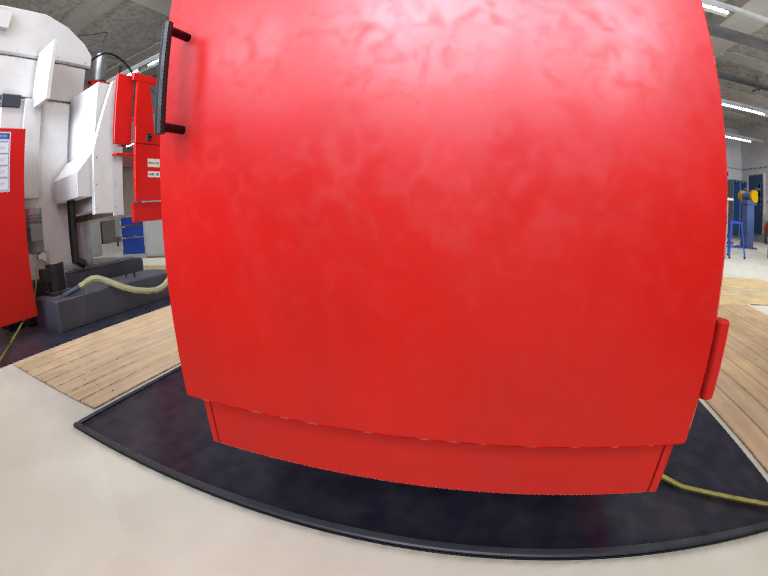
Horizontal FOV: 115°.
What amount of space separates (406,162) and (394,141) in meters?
0.024

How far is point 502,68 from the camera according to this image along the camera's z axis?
30.0 cm

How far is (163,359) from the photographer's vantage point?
3.599ft

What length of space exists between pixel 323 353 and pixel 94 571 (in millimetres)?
477

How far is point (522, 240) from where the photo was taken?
1.081 feet

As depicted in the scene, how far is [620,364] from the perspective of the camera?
1.062 feet

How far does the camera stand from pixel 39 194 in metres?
1.469

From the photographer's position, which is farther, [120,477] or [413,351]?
[120,477]

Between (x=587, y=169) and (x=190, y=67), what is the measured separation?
1.549 feet

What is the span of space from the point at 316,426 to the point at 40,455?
674mm

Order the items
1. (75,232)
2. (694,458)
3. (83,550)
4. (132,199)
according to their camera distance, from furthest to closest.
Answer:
(132,199)
(75,232)
(694,458)
(83,550)

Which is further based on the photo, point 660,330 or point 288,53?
point 288,53

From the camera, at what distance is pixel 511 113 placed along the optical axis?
0.308 m

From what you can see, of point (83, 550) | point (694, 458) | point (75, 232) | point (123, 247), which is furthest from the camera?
point (123, 247)

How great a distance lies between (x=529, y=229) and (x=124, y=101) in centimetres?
232.3

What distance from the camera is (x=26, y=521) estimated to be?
13.69 inches

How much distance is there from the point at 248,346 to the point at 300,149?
9.35 inches

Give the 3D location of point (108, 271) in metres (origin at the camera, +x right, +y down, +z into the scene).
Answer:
(-1.677, -0.100, 1.898)

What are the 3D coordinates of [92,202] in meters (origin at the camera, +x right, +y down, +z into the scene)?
(-1.566, -0.459, 1.594)

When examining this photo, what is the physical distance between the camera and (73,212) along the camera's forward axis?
159.4 centimetres

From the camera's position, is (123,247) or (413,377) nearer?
(413,377)

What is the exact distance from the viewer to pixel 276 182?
1.260ft

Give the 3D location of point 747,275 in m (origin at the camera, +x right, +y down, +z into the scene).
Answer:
(3.243, -0.112, 2.298)
